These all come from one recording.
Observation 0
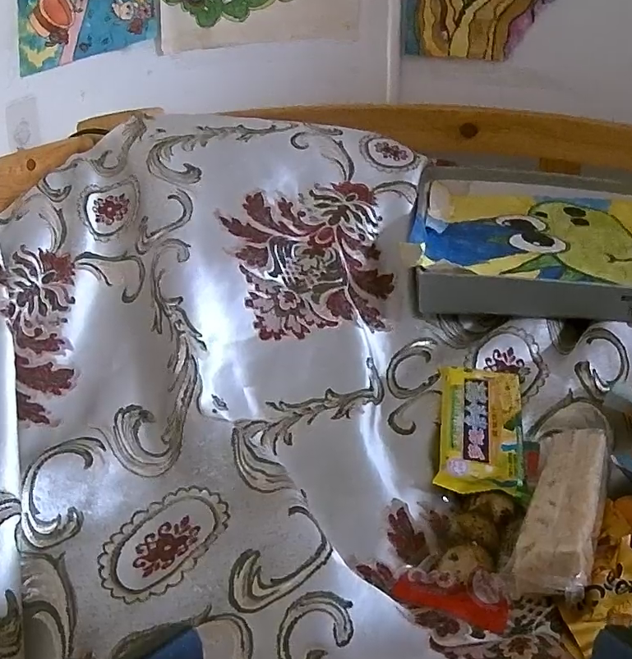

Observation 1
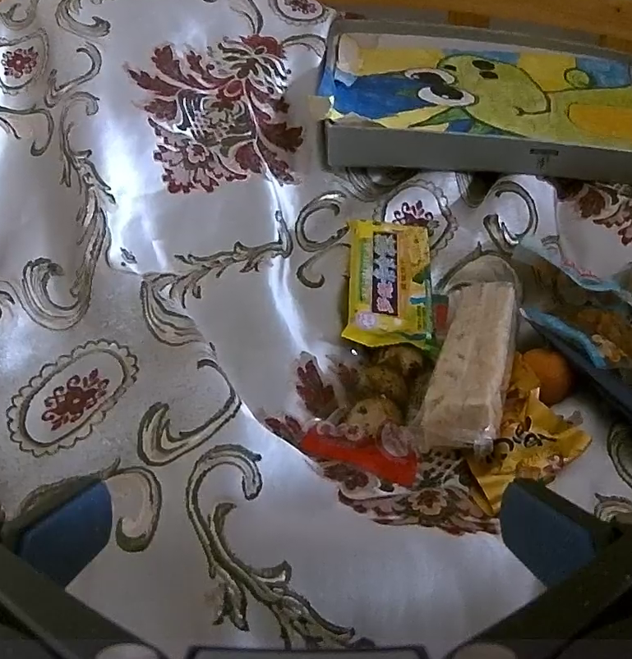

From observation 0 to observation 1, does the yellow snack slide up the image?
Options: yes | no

yes

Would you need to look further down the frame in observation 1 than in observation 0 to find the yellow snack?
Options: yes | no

no

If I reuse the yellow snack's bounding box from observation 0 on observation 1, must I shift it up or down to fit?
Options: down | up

up

